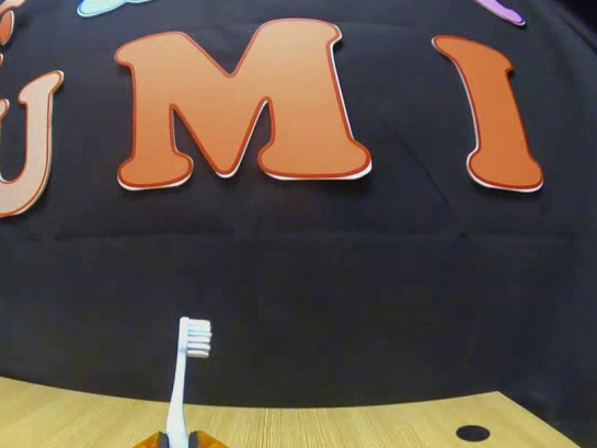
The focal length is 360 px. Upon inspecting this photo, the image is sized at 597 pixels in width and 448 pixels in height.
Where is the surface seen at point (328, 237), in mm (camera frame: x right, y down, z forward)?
(40, 19, 472)

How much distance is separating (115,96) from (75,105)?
7.9cm

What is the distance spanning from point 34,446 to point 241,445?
0.896 ft

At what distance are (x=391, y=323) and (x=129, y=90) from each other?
0.550 m

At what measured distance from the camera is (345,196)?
472 millimetres

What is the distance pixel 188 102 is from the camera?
1.529 feet

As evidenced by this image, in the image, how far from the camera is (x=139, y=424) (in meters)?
0.376

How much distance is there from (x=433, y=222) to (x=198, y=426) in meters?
0.460

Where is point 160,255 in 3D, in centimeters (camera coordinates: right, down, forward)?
(-19.6, 5.0, 46.8)

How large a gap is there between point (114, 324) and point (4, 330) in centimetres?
26.4

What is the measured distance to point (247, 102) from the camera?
0.467 metres

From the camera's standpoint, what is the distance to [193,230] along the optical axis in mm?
468

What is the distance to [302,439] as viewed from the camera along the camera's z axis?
14.83 inches

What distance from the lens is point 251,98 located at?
0.467 metres

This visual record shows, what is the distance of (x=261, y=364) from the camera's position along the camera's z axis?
47.0cm

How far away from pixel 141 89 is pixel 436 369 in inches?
25.75

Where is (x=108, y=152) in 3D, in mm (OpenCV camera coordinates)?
(-274, -134, 467)

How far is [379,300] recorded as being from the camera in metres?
0.474
